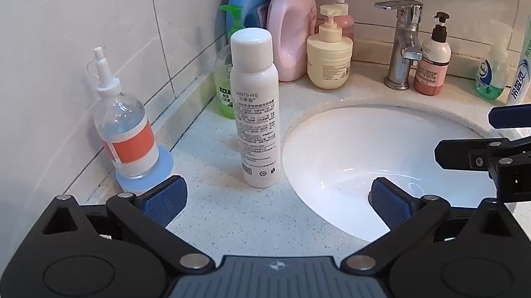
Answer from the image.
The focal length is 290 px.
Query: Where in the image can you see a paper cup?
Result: Not visible
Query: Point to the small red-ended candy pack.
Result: Not in the image
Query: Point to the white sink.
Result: x=347, y=138
